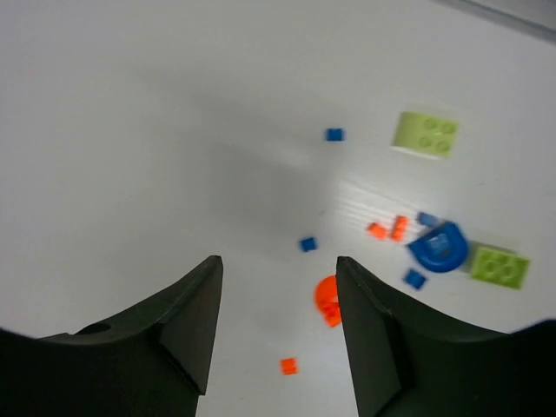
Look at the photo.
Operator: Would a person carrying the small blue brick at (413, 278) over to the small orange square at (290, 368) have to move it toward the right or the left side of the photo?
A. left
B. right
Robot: A. left
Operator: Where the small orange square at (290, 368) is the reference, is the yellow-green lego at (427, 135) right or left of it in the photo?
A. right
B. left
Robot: A. right
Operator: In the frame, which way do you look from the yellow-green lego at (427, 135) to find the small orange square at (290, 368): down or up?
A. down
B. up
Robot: A. down
